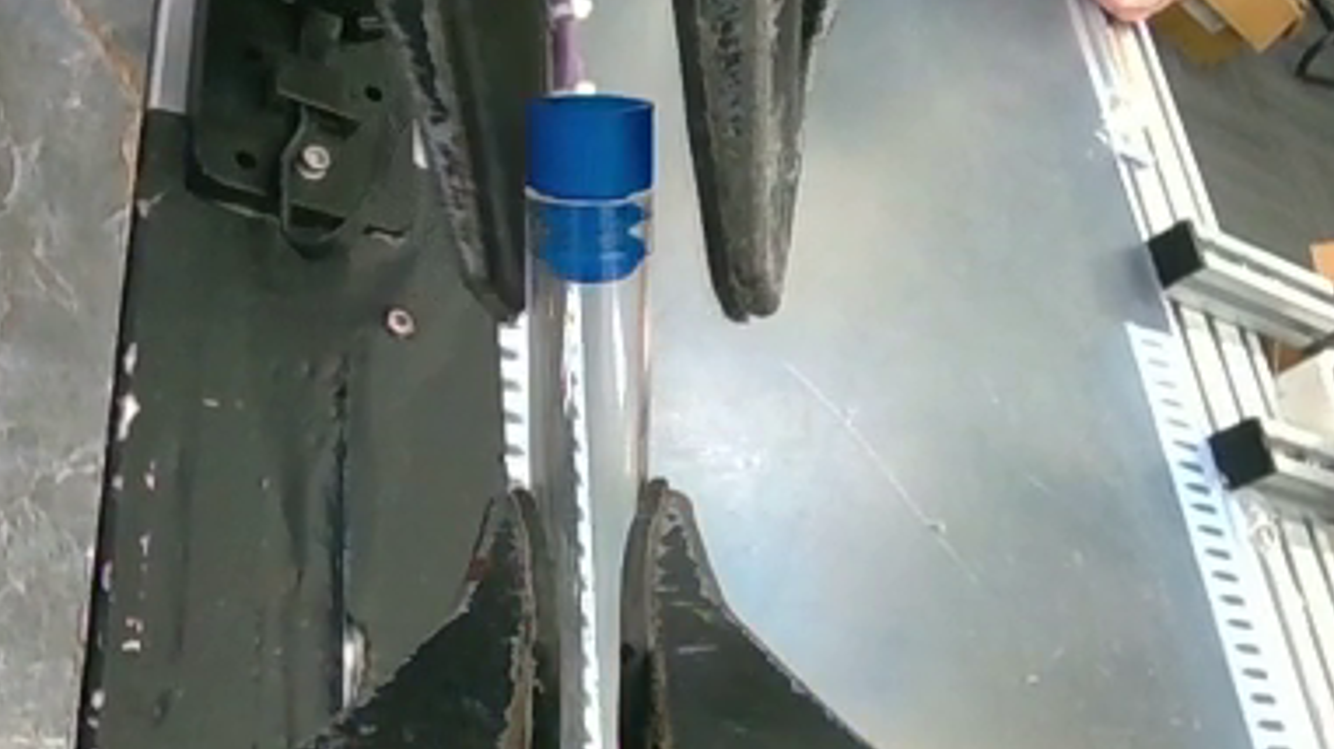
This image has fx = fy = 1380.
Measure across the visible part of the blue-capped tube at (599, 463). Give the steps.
Physical span ≈ 1.2 cm
Endpoints: (533, 463), (645, 463)
Apparent span = 645 − 533 = 112 px
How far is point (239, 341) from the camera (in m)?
0.374
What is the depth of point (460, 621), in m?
0.105
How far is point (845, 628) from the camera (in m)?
0.458
